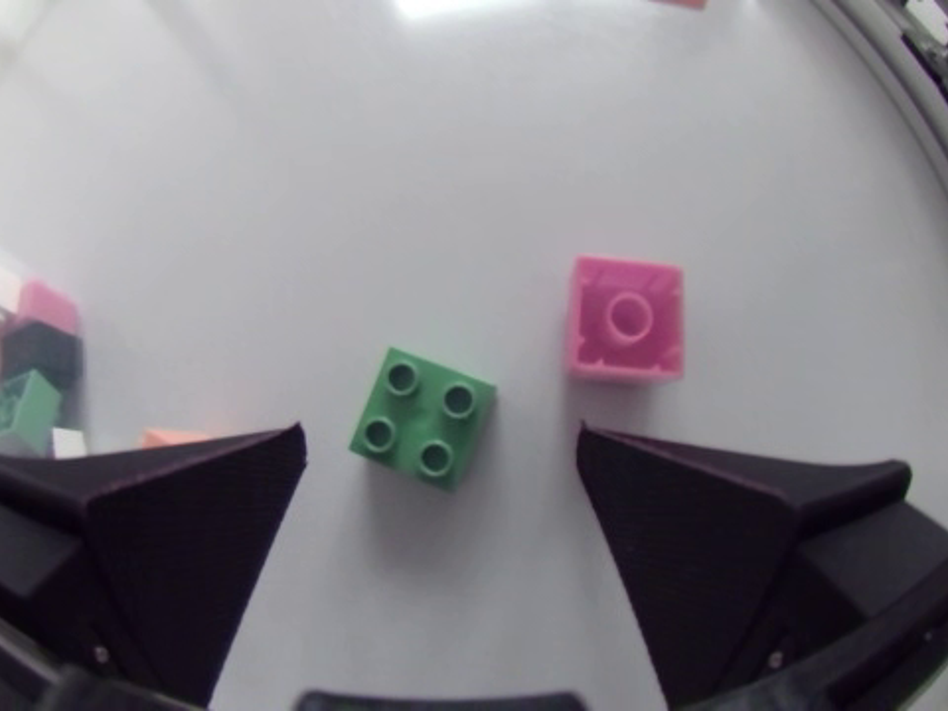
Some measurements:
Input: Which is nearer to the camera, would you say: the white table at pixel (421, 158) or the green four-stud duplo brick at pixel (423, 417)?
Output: That's the green four-stud duplo brick.
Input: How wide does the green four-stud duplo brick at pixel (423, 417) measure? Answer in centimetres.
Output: My estimate is 3.0 cm.
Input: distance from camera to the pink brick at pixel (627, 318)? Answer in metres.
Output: Around 0.116 m.
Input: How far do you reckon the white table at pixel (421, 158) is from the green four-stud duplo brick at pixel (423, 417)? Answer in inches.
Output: Roughly 3.8 in.
